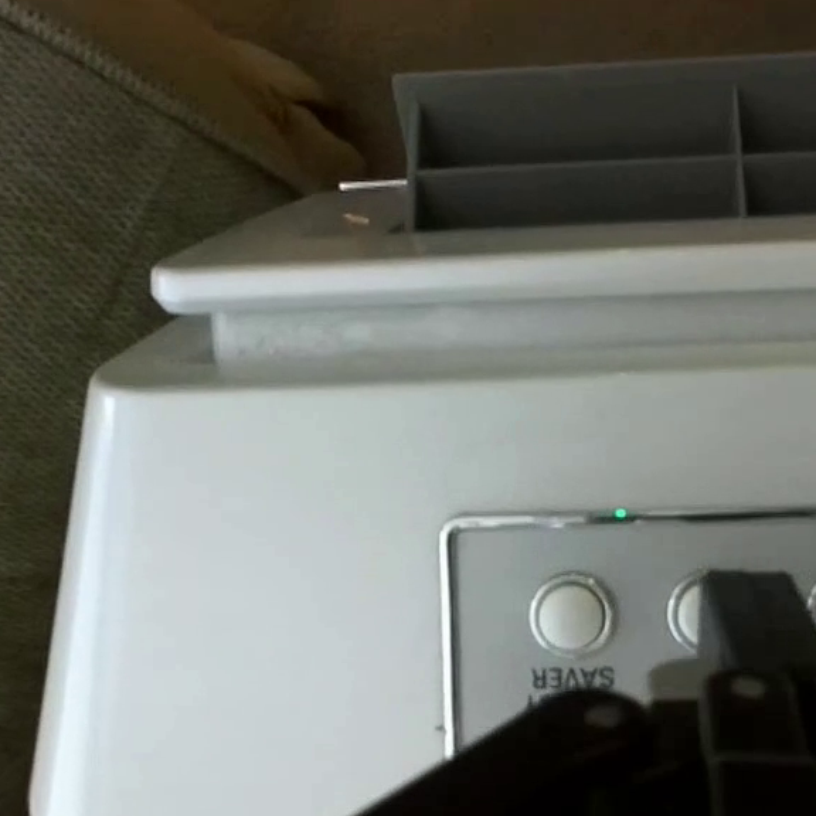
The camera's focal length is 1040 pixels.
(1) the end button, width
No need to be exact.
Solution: 16 mm.
